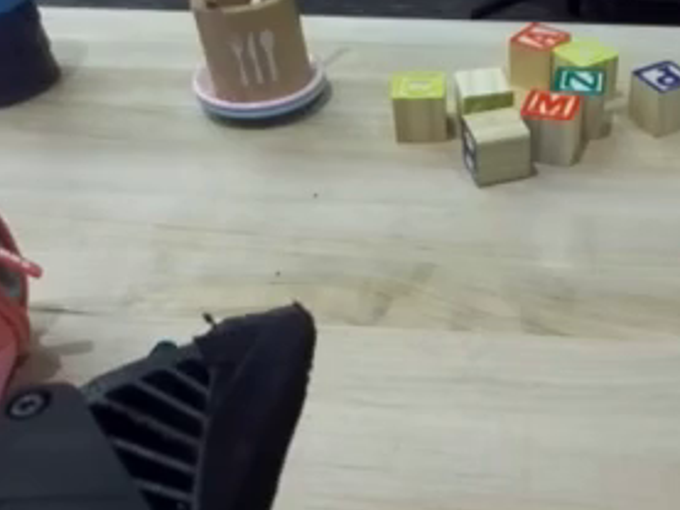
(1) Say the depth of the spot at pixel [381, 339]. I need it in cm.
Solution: about 40.4 centimeters
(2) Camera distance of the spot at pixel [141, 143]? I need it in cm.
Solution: about 55.5 centimeters
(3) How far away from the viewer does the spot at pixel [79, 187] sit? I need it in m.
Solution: about 0.524 meters
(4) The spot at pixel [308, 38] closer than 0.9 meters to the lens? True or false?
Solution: true
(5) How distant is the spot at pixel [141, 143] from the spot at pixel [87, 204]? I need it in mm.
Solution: about 61 millimeters
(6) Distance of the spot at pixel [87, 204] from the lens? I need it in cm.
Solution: about 51.1 centimeters
